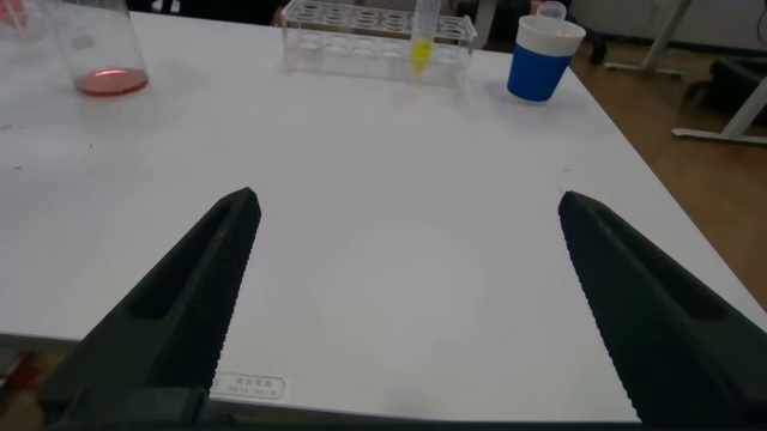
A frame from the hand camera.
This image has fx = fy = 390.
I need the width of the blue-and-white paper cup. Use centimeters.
Approx. 6.6cm
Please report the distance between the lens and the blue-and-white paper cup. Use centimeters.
Approx. 45.4cm
